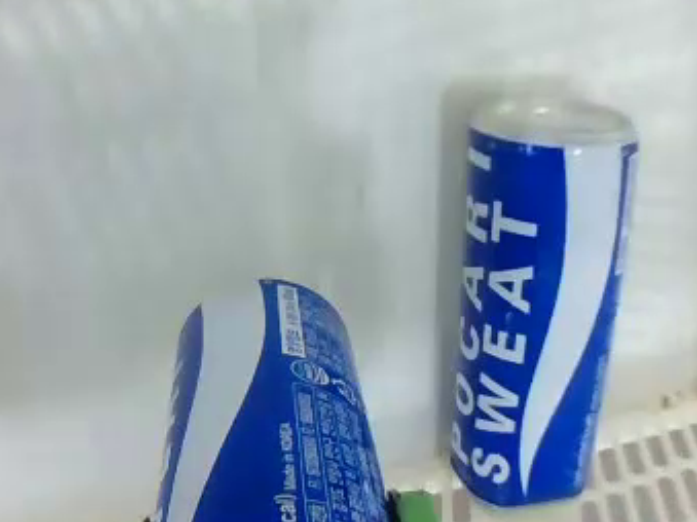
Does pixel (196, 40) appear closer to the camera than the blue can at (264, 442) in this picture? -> No.
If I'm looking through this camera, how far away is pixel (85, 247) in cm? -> It's about 22.8 centimetres away.
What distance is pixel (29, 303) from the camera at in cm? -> The depth is 22.9 centimetres.
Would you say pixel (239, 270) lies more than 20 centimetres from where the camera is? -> Yes.
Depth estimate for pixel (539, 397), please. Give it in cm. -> The depth is 24.7 centimetres.
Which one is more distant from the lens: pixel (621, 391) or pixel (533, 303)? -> Pixel (621, 391), I'd say.
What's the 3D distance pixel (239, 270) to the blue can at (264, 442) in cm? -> Estimated: 12.0 centimetres.
